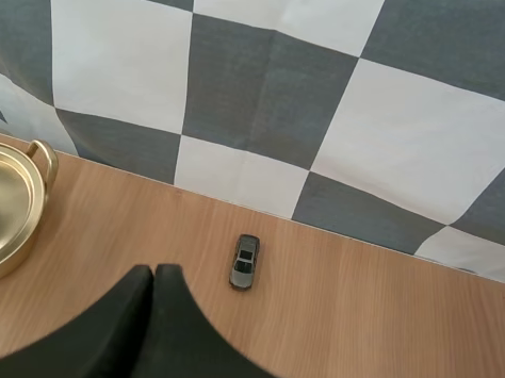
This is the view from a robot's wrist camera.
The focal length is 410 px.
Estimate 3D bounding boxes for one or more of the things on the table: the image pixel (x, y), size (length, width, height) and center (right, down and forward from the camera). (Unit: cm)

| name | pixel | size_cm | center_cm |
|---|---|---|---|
| gray toy car | [243, 268] | [6.0, 2.6, 2.3] | [-1.0, 8.5, 48.0] |

